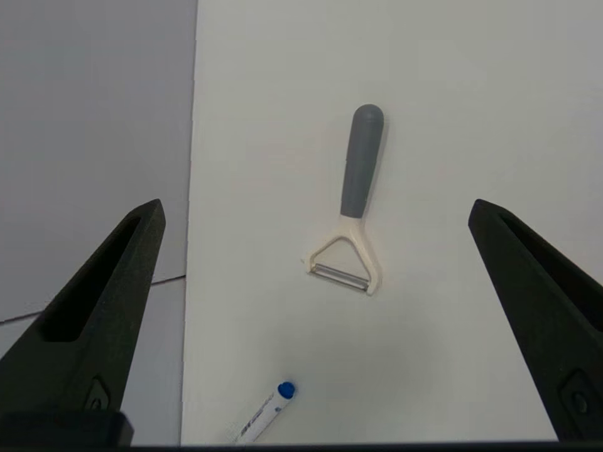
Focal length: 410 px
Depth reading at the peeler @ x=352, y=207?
Roughly 32.2 centimeters.

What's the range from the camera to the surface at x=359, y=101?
Roughly 32.9 centimeters.

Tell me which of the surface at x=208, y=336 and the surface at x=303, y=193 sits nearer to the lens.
The surface at x=303, y=193.

